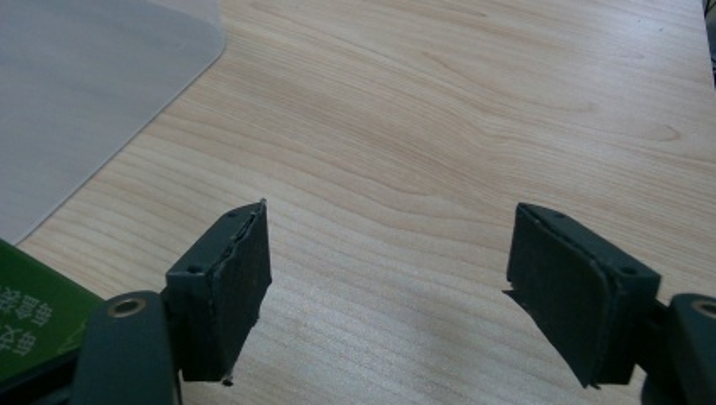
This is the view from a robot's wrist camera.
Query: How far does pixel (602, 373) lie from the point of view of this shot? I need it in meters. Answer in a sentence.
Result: I'd estimate 0.070 m.
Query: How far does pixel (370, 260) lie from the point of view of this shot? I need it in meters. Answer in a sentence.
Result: I'd estimate 0.143 m.
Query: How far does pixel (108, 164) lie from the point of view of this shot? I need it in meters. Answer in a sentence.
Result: I'd estimate 0.163 m.
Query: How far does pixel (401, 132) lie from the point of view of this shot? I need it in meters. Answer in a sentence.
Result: I'd estimate 0.180 m.
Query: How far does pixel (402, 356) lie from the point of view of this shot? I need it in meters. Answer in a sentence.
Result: I'd estimate 0.125 m.
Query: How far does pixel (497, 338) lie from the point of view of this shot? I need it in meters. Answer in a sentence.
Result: I'd estimate 0.129 m.
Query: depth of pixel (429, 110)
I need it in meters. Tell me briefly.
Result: About 0.189 m from the camera.
